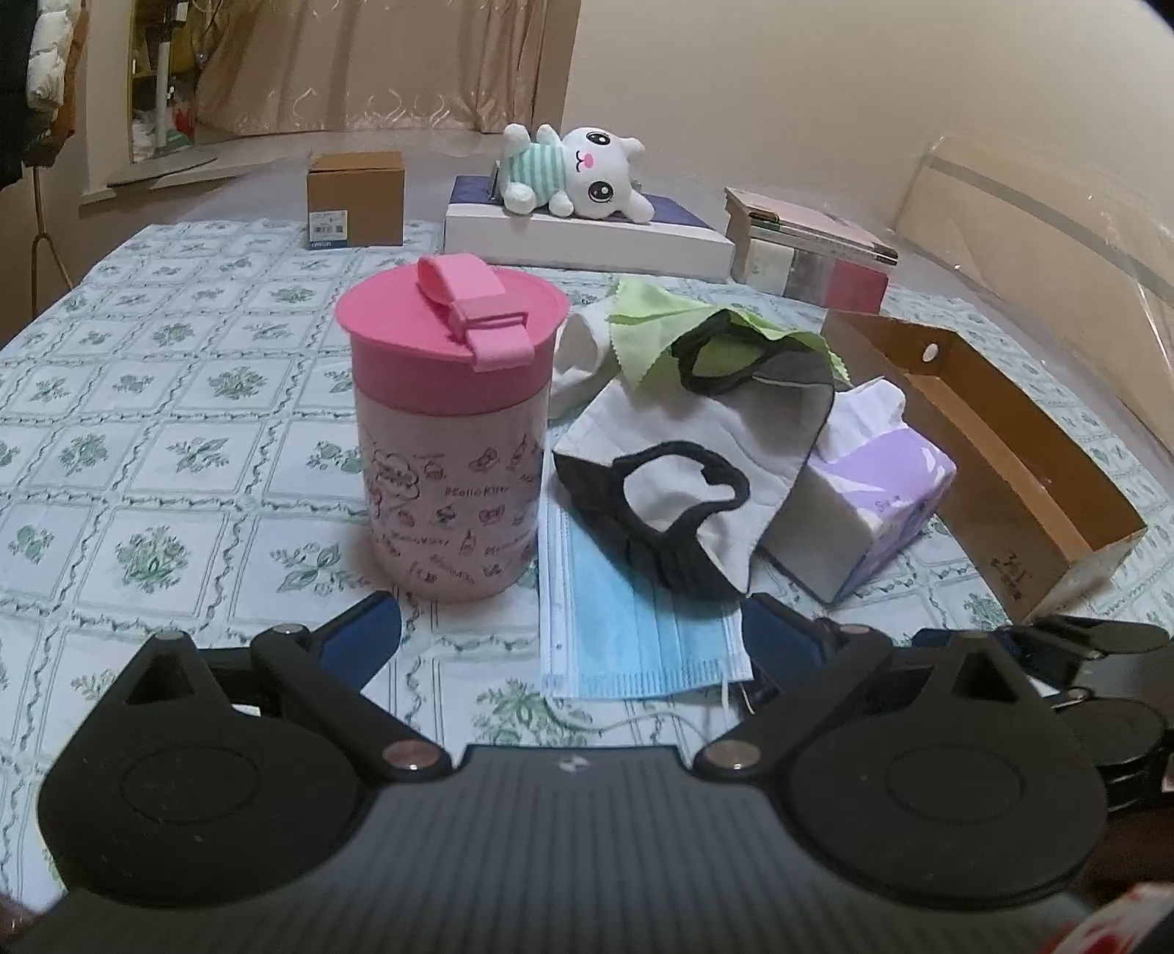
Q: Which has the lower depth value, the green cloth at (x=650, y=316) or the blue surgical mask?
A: the blue surgical mask
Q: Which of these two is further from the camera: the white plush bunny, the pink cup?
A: the white plush bunny
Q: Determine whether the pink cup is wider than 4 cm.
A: yes
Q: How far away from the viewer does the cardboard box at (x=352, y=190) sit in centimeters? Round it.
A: roughly 56 cm
